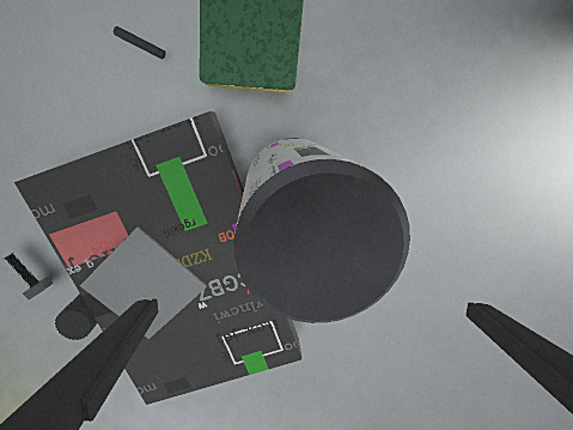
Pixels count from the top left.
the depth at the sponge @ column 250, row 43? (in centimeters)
17.9
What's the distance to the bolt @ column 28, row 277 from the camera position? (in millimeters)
224
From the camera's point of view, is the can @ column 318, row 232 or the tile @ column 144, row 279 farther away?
tile
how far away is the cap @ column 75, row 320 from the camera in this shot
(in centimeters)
21.8
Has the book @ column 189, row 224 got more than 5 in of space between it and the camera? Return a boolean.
true
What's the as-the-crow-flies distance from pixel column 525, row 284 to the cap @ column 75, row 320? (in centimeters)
35.4
